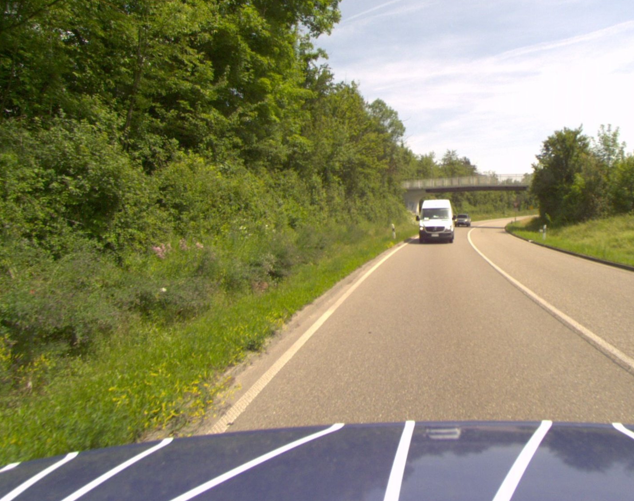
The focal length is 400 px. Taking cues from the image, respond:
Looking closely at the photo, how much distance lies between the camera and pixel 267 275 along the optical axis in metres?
9.66

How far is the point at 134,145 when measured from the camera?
12.1m

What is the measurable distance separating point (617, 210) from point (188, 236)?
23960mm

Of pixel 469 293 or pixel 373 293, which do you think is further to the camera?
pixel 373 293

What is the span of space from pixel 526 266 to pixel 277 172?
37.7ft

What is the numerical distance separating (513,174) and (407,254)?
3874cm

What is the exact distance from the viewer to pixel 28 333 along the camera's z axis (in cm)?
487

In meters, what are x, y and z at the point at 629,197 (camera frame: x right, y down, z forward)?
(19.58, -3.23, 21.50)

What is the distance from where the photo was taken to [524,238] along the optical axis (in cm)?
2470

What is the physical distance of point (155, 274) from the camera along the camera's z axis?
790cm

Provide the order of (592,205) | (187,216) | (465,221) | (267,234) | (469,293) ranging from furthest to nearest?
(465,221) > (592,205) > (267,234) > (187,216) > (469,293)

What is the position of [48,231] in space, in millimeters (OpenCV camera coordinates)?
(-3938, -342, 7326)

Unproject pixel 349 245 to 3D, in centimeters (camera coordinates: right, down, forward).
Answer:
(177, -25, 1970)

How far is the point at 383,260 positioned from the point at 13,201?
1081 cm

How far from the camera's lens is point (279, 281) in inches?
414

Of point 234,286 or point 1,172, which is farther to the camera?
point 234,286

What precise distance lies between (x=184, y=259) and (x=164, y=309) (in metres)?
2.70

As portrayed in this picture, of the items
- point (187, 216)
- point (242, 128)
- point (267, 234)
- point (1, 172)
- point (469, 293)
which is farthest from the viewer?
point (242, 128)

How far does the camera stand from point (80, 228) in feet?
25.3

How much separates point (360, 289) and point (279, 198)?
8.72m

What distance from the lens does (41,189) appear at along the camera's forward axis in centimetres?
721

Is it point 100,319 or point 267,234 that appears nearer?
point 100,319

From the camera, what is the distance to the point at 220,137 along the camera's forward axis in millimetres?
14754
